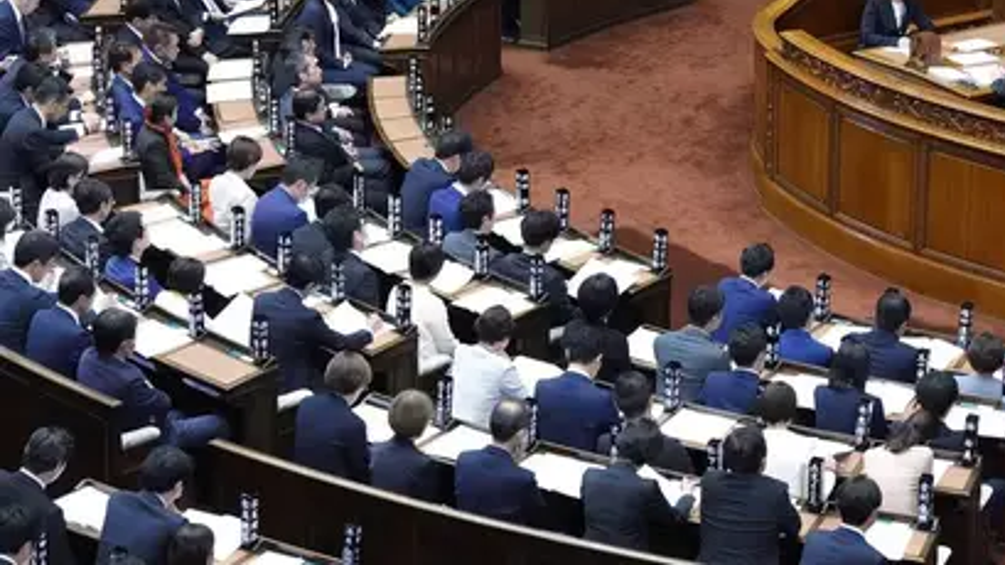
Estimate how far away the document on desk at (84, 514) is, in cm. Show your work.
Edges: (100, 483), (83, 535)
Physical size ≈ 22.0 cm
Size in pixels = √((100 - 83)² + (535 - 483)²) = 55 px
Focal length ≈ 2820 px
Depth = focal length × physical size / size in pixels = 2820 × 22.0 / 55 = 1128.0 cm
